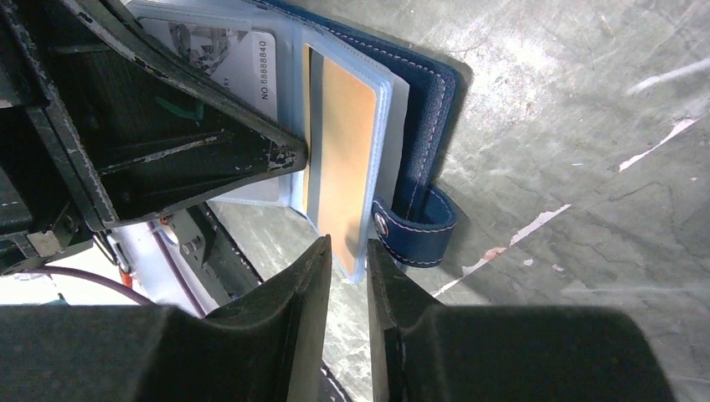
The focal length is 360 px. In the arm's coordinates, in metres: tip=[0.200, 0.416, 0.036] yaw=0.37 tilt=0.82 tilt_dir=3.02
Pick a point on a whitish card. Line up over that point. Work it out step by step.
Whitish card: pixel (247, 59)
Going straight down, the gripper lands at: (358, 238)
Offset right in the picture ≈ -0.058 m
Offset up in the picture ≈ 0.066 m
Picture right, in the arm's axes = (cos(yaw), sin(yaw)) = (cos(0.37), sin(0.37)) = (0.932, 0.362)
Picture up, in the arm's axes = (-sin(yaw), cos(yaw)) = (-0.362, 0.932)
Move = offset right × picture right + offset up × picture up = -0.058 × (0.932, 0.362) + 0.066 × (-0.362, 0.932) = (-0.078, 0.041) m
New position = tip + move = (0.200, 0.416) + (-0.078, 0.041) = (0.122, 0.457) m
Length of the move = √((-0.078)² + 0.041²) = 0.088 m
Already lined up (within 0.02 m)? 0.088 ≥ 0.02, so no
